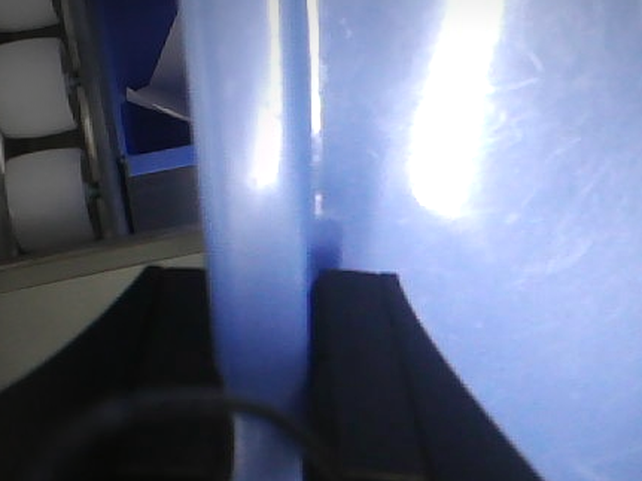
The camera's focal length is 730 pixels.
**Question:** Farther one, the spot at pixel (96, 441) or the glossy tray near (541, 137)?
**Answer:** Probably the glossy tray near (541, 137).

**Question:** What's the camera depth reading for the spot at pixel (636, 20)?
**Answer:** The camera is 5.3 inches from the spot at pixel (636, 20).

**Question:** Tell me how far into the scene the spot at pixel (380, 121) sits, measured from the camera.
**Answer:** 5.3 inches.

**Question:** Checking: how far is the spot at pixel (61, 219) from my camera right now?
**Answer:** Maybe 9.1 inches.

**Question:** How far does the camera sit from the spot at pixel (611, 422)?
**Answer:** Depth: 6.6 inches.

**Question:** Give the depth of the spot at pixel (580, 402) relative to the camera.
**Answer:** 6.5 inches or so.

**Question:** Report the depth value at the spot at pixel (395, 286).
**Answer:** I'd say 4.3 inches.

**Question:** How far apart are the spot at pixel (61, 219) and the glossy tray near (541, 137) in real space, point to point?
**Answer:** It's about 6.0 inches.

